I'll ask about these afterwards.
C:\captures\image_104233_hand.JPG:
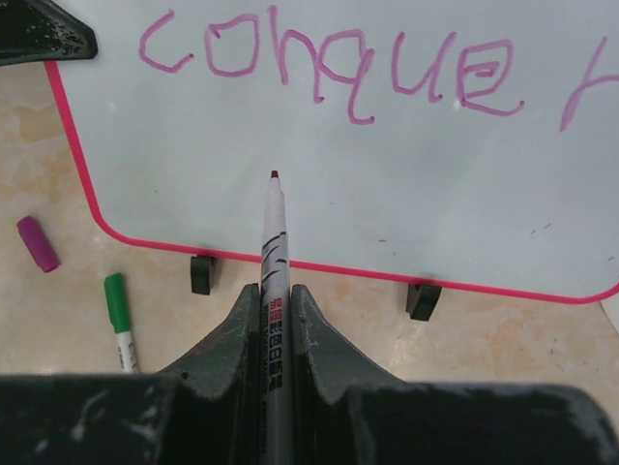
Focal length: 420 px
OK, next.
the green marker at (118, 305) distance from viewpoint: 289 millimetres
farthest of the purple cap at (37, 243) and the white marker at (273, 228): The purple cap
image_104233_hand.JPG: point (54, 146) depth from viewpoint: 303 millimetres
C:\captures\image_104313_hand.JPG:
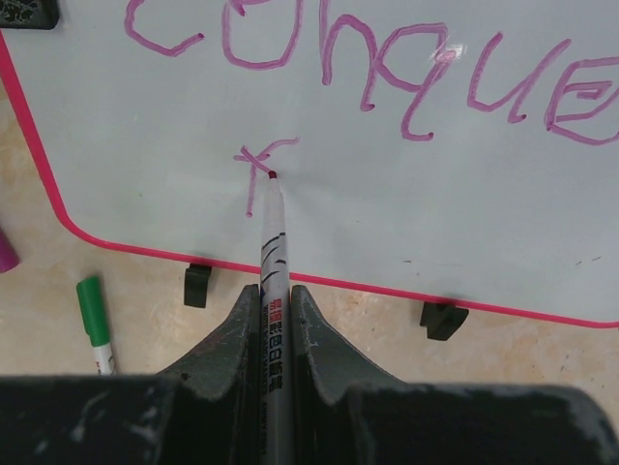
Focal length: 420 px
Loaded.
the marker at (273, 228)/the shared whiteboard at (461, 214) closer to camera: The marker
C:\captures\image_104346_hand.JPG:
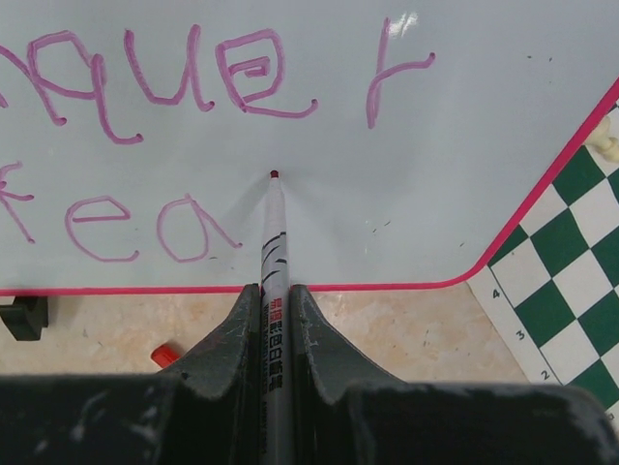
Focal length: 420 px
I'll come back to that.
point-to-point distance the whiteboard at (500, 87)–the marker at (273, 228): 100 millimetres
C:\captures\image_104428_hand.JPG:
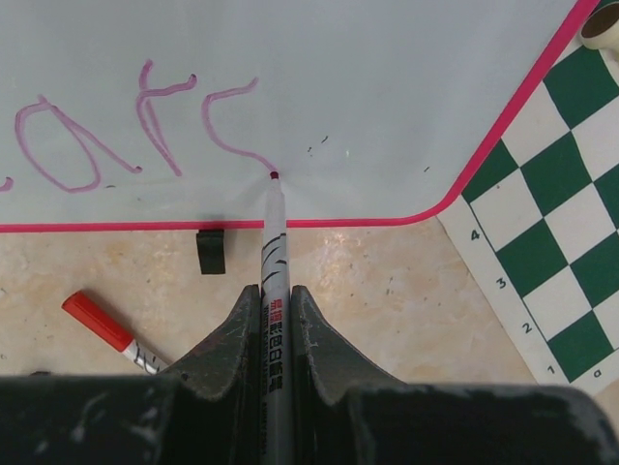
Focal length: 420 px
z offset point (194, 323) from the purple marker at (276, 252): 93 millimetres
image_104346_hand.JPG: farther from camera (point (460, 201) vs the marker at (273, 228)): Point (460, 201)
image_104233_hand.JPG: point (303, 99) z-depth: 197 millimetres
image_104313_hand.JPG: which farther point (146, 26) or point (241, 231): Point (241, 231)
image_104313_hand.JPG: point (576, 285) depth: 232 millimetres
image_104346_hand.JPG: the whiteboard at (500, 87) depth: 159 millimetres
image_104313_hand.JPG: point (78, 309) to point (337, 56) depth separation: 118 millimetres
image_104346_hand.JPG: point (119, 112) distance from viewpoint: 149 millimetres
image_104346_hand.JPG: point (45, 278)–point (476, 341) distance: 281 millimetres
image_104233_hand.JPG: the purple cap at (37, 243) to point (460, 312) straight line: 311 millimetres
